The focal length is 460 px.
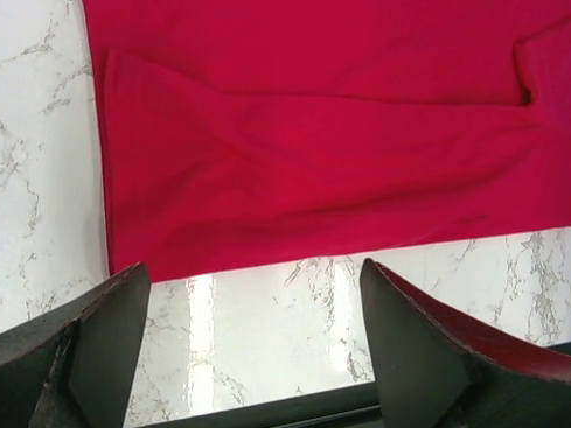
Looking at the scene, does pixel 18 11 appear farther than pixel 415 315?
Yes

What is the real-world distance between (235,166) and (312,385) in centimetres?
18.6

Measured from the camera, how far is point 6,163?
25.8cm

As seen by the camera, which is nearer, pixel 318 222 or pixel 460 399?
pixel 460 399

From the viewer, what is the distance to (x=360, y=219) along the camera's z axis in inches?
14.54

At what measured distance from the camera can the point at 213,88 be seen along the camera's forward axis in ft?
1.021

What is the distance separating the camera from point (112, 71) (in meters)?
0.274

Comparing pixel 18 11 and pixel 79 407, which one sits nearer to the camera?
pixel 79 407

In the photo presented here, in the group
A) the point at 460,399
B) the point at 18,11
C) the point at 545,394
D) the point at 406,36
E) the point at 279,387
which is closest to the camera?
the point at 545,394

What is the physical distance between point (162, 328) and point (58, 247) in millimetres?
87

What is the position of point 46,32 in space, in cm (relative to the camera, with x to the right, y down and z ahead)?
(-14.3, -10.9, 26.4)

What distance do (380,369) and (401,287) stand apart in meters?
0.026

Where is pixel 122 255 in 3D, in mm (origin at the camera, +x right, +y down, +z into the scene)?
(-104, 27, 284)

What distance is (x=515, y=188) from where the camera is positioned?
456 mm

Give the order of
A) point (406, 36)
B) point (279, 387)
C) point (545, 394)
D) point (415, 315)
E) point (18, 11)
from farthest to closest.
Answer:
point (406, 36) > point (279, 387) > point (18, 11) > point (415, 315) > point (545, 394)

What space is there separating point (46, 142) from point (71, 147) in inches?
0.58

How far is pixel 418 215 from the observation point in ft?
1.303

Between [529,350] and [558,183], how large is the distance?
0.474 m

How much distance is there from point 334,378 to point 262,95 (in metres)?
0.232

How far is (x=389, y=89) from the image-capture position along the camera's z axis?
0.381m

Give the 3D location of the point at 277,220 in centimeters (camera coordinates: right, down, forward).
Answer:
(-0.6, 0.5, 33.7)

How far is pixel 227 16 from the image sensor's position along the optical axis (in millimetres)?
314

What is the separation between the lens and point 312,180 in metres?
0.348
